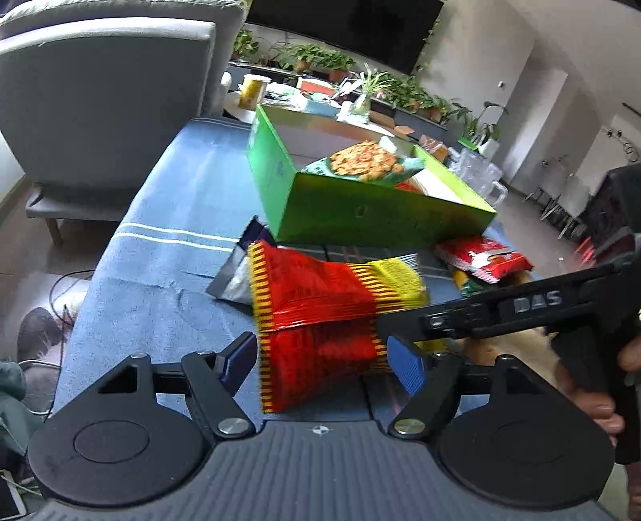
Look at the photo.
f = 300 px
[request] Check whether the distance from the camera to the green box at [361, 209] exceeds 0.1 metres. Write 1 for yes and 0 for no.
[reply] 1
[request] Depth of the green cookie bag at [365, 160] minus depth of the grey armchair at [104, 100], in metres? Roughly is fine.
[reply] Close to -0.10 metres.
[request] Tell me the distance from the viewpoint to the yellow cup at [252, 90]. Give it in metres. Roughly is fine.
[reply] About 0.81 metres.
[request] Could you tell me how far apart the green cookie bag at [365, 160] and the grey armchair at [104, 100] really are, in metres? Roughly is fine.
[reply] Best guess: 0.49 metres.
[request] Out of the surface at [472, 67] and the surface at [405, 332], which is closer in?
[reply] The surface at [405, 332] is in front.
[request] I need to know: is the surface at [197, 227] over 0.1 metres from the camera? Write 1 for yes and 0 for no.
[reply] 1
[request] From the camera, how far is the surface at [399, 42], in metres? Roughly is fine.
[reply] The surface at [399, 42] sits about 2.05 metres away.
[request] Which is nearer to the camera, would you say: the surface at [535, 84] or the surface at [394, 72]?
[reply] The surface at [394, 72] is nearer the lens.
